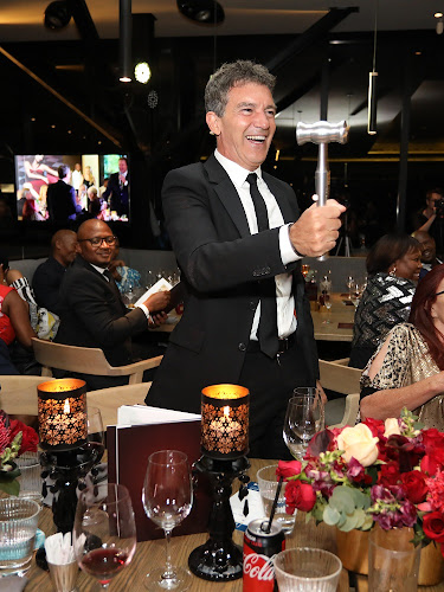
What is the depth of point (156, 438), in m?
1.388
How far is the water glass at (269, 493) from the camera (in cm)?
141.0
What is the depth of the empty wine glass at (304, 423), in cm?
152.3
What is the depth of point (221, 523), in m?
1.266
